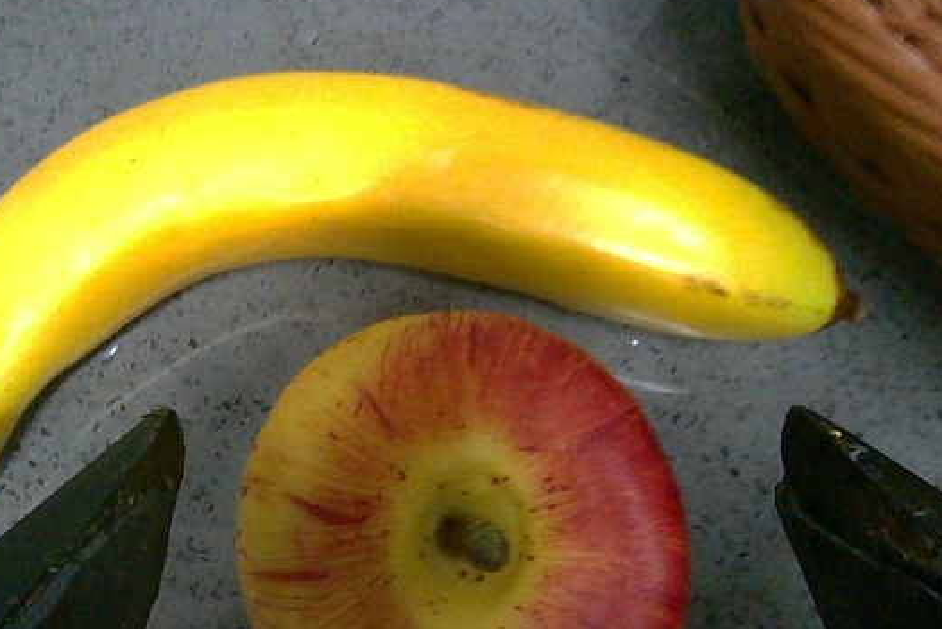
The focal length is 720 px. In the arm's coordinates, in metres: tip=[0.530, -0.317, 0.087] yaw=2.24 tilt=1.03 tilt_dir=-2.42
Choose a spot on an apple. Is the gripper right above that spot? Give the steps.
Apple: at (461, 511)
Going straight down, the gripper lands at: (466, 420)
Error right in the image: about -0.001 m
Error up in the image: about -0.013 m
Image right, in the arm's axes = (cos(yaw), sin(yaw)) = (cos(2.24), sin(2.24)) = (-0.620, 0.784)
Image up, in the arm's axes = (-sin(yaw), cos(yaw)) = (-0.784, -0.620)
Move = error right * image right + error up * image up = -0.001 * (-0.620, 0.784) + (-0.013) * (-0.784, -0.620) = (0.011, 0.007) m
Target = tip + move = (0.530, -0.317) + (0.011, 0.007) = (0.541, -0.310) m
Distance to move = sqrt(0.011^2 + 0.007^2) = 0.013 m
Lined up (within 0.02 m)? 0.013 < 0.02, so yes
